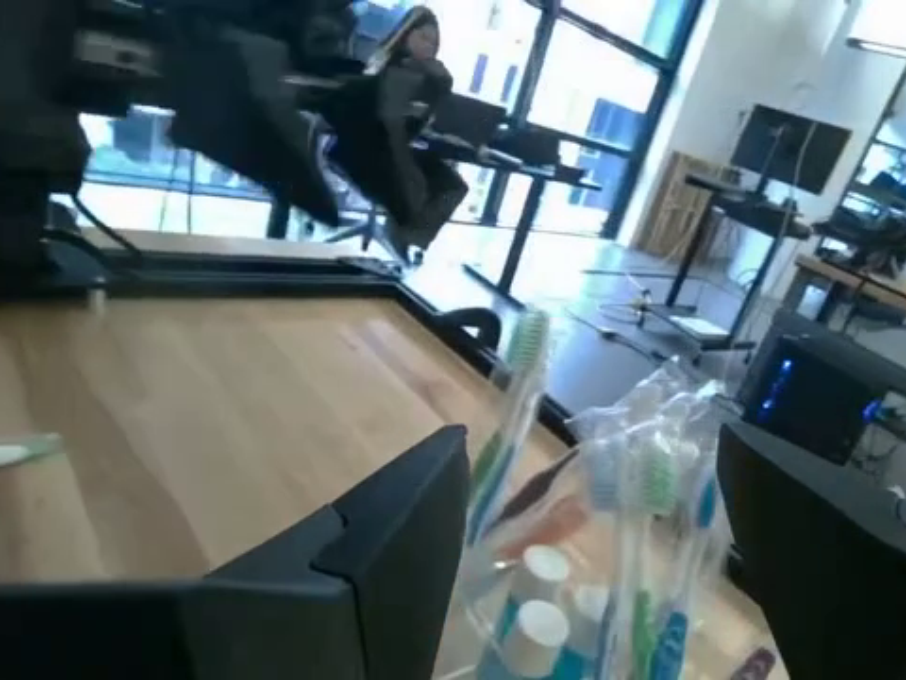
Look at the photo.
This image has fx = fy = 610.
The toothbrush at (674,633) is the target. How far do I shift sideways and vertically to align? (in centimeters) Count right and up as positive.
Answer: [4.2, -14.3]
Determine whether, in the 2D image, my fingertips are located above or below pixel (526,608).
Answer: above
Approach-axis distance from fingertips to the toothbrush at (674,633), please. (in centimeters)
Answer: 9.4
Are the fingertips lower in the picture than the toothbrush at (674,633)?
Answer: no
